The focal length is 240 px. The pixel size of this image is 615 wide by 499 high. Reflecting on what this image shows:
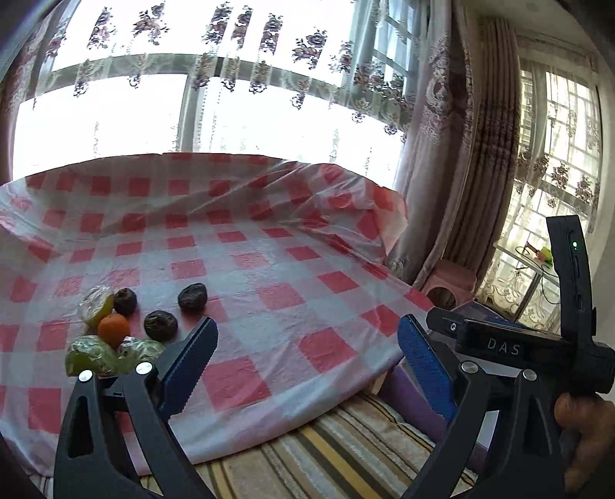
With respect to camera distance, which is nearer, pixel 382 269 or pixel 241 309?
pixel 241 309

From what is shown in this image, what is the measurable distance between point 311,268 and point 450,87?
113.8cm

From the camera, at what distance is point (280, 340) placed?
26.2 centimetres

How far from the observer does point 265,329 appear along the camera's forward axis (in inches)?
10.72

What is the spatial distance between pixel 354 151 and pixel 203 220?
70.5 cm

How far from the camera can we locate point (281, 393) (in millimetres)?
197

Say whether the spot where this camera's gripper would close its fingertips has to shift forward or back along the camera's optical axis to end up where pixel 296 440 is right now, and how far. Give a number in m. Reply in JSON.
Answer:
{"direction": "forward", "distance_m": 0.027}

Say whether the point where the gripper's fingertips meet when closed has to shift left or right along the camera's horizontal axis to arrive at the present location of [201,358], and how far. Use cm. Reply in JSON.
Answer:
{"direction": "left", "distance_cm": 4.5}

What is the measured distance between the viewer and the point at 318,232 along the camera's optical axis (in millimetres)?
556

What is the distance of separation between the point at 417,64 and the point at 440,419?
5.028 feet

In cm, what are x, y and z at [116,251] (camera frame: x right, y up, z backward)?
(-37.0, 0.6, -34.4)

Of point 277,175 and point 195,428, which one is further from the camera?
point 277,175

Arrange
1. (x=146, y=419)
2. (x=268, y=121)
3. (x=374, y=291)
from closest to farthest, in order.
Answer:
(x=146, y=419), (x=374, y=291), (x=268, y=121)

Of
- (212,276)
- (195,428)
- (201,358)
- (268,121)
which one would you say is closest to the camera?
(201,358)

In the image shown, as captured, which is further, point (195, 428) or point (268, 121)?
point (268, 121)

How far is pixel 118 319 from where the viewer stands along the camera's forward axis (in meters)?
0.185

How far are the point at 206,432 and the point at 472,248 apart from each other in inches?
66.68

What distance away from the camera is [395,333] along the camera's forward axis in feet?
0.983

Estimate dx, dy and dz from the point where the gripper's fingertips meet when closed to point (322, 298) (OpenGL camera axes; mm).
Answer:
(21, -31, -222)

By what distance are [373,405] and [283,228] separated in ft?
1.525

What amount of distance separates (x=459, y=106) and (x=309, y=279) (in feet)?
3.730

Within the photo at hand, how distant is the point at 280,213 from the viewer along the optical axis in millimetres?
611

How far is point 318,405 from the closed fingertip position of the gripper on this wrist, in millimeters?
122

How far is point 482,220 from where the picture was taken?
1.237m

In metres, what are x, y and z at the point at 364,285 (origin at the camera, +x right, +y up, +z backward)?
(0.098, -0.053, -0.408)

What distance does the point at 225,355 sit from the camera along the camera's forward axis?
0.224 metres

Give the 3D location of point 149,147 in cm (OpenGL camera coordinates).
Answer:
(-50.8, 34.1, -57.1)
